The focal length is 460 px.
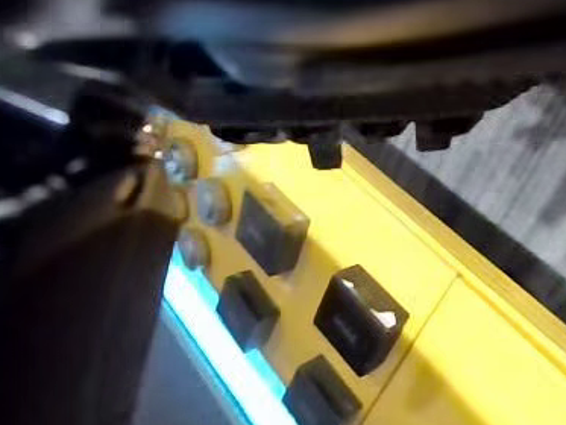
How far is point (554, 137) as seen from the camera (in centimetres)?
67.6

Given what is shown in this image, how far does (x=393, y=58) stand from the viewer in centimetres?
5.6

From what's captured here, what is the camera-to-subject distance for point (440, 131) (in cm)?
10.5

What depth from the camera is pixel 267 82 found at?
0.206 ft

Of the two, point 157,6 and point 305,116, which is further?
point 305,116

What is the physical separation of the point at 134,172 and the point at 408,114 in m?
0.04

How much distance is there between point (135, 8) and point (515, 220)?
79.4cm

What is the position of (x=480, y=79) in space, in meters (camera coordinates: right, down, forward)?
(0.028, -0.018, 0.064)

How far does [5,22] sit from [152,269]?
0.108 feet

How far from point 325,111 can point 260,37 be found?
0.065 ft

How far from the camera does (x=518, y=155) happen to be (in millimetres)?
717

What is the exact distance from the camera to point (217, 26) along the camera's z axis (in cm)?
5.2

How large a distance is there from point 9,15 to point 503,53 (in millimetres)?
56

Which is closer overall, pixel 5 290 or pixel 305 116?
pixel 5 290

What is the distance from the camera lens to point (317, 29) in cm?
5.3

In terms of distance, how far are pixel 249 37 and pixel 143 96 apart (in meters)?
0.01

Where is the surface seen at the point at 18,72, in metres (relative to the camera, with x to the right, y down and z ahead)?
(-0.028, -0.015, 0.051)

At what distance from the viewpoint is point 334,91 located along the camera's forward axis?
0.07 meters

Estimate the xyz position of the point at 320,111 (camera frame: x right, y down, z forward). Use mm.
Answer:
(6, -15, 71)

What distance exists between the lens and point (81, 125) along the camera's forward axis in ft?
0.17
